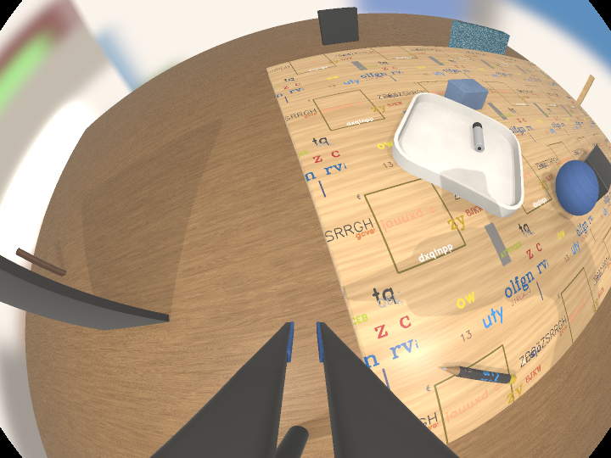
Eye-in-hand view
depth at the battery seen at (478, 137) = 21cm
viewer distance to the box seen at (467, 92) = 22cm
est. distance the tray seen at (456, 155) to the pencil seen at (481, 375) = 24cm
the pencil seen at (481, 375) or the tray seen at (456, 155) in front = the pencil
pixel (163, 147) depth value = 162cm
